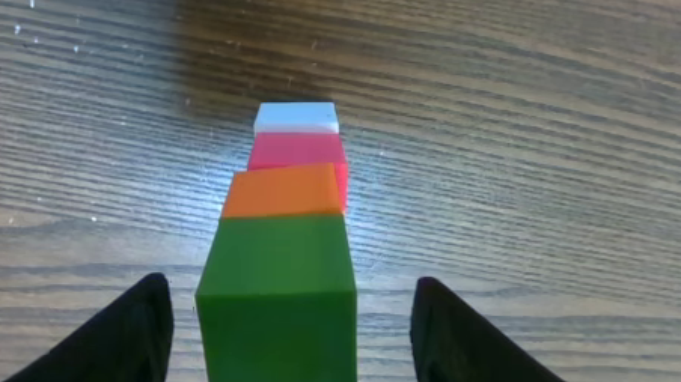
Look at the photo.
If objects in the photo were listed from top to bottom, which of the green cube @ (279,303) or the orange cube @ (284,191) would come later? the green cube
After a quarter turn clockwise of the image, which of the orange cube @ (284,191) or the green cube @ (279,303) lies closer to the left edge? the green cube
